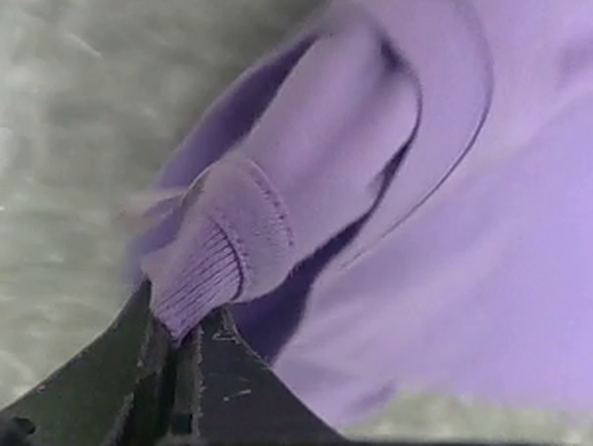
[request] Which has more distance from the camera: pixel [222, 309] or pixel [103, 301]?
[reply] pixel [103, 301]
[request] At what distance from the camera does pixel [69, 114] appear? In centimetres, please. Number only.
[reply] 27.0
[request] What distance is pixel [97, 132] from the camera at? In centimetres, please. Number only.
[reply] 27.5
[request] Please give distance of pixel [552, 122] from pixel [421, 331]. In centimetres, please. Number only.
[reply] 10.4
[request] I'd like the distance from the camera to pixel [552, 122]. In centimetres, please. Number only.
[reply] 31.5
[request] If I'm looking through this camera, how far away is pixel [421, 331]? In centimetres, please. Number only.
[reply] 34.7
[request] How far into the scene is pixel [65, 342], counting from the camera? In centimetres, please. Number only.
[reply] 30.5
